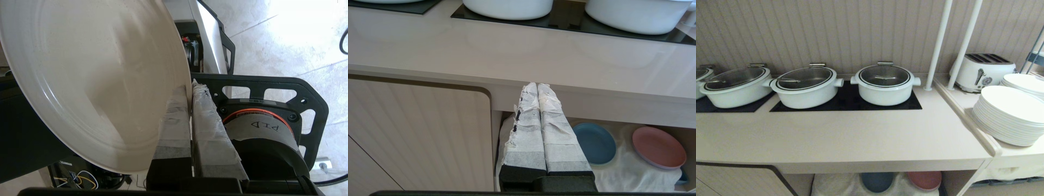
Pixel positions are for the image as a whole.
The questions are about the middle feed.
Question: Give the depth of the pink plate located at (659,147) relative to the camera.
A) 0.253 metres
B) 0.441 metres
C) 1.338 metres
D) 0.768 metres
Answer: D

Question: Give the depth of the point at (360,110) relative to the camera.
A) 0.409 metres
B) 0.861 metres
Answer: A

Question: Give the depth of the blue plate located at (594,142) relative to the camera.
A) 0.772 metres
B) 0.486 metres
Answer: A

Question: Give the depth of the point at (544,48) relative to the camera.
A) 0.450 metres
B) 0.248 metres
Answer: A

Question: Give the depth of the point at (410,50) relative to the camera.
A) 0.620 metres
B) 0.238 metres
C) 0.384 metres
Answer: C

Question: Give the depth of the point at (462,134) relative to the camera.
A) 0.104 metres
B) 0.218 metres
C) 0.458 metres
D) 0.959 metres
Answer: C

Question: The point at (658,144) farther than the point at (407,140) by?
A) 0.445 metres
B) 0.291 metres
Answer: B

Question: Along the viewing direction, how far away is the point at (368,126)?
A) 0.253 metres
B) 0.448 metres
Answer: B

